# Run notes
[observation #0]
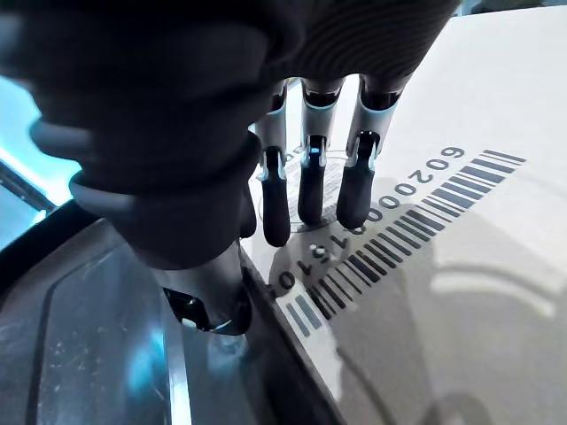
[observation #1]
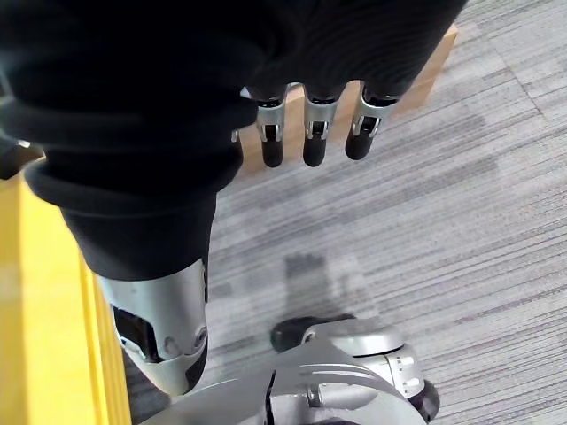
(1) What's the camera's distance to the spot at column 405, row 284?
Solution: 21.0 inches
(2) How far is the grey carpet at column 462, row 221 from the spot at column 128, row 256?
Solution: 24.8 inches
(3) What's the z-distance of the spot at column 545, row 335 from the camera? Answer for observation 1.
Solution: 18.4 inches
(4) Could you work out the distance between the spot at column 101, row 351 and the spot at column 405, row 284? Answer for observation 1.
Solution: 21.9 inches
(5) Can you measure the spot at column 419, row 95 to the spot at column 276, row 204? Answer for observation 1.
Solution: 15.4 inches
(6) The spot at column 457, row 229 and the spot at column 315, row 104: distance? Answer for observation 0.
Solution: 3.3 inches
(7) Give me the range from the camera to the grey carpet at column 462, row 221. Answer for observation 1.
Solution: 21.2 inches
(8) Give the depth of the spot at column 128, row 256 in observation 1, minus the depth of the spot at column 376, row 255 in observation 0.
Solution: -2.5 inches
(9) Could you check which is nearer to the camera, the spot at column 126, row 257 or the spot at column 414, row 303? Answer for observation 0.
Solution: the spot at column 414, row 303
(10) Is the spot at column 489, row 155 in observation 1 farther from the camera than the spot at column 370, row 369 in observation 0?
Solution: yes
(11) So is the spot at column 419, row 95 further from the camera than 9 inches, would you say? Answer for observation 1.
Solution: yes
